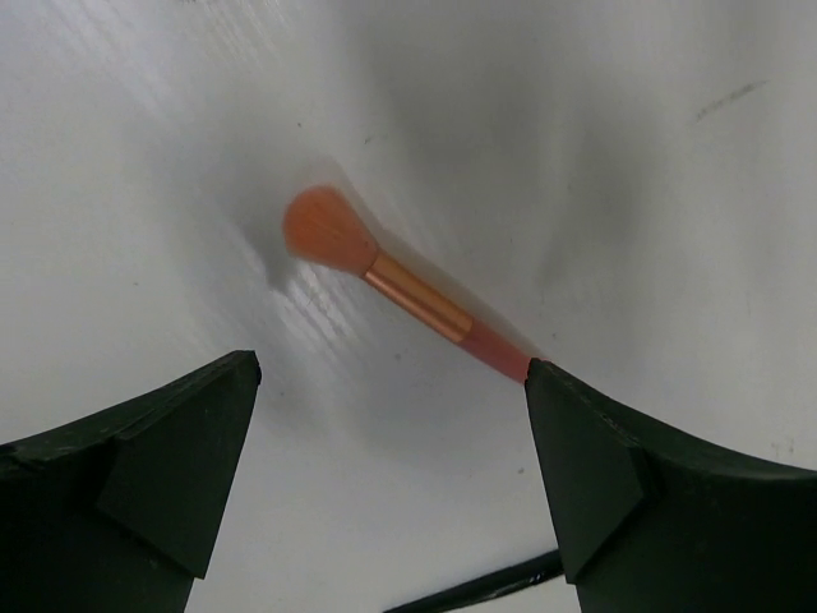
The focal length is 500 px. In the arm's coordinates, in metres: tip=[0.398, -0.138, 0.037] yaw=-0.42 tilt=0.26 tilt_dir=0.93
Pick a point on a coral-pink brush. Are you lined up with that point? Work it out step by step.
Coral-pink brush: pixel (384, 273)
Where the gripper would land: (386, 314)
Gap right in the image ≈ 0.000 m
Gap up in the image ≈ 0.021 m
Image right, in the arm's axes = (cos(yaw), sin(yaw)) = (cos(-0.42), sin(-0.42)) = (0.913, -0.408)
Image up, in the arm's axes = (-sin(yaw), cos(yaw)) = (0.408, 0.913)
Move = gap right × image right + gap up × image up = 0.000 × (0.913, -0.408) + 0.021 × (0.408, 0.913) = (0.009, 0.019) m
Target = tip + move = (0.398, -0.138) + (0.009, 0.019) = (0.407, -0.119) m
Length of the move = √(0.009² + 0.019²) = 0.021 m
Lined up (within 0.02 m)? 0.021 ≥ 0.02, so no
